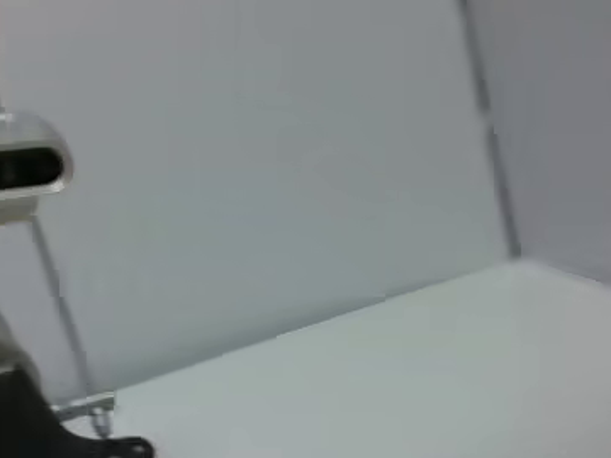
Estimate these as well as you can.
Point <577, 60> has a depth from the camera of 0.769 metres.
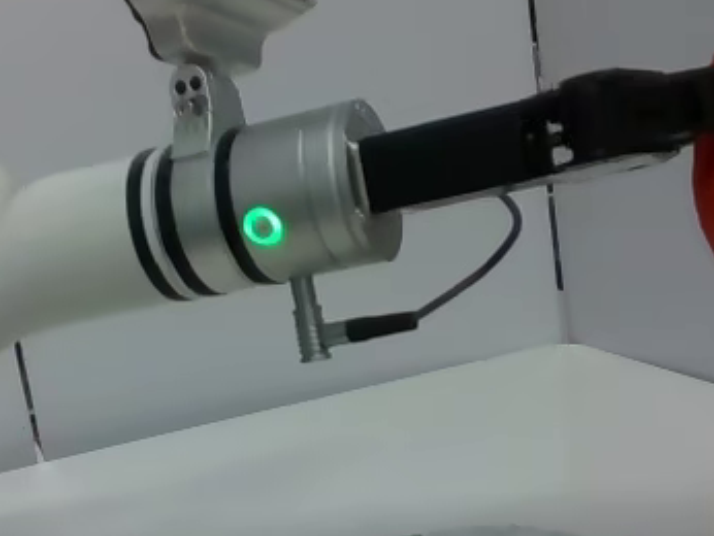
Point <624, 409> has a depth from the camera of 0.788 metres.
